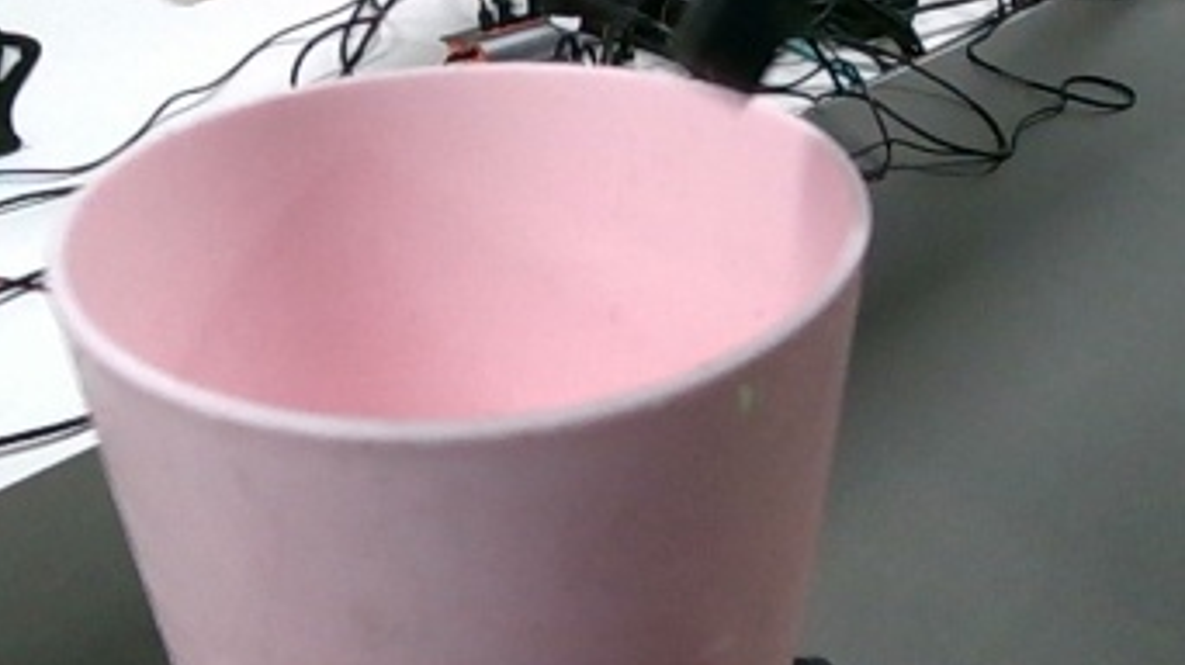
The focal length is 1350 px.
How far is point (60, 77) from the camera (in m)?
0.982
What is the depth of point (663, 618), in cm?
10.1
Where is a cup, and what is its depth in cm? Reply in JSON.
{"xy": [462, 355], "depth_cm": 16.0}
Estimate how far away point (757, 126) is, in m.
0.139
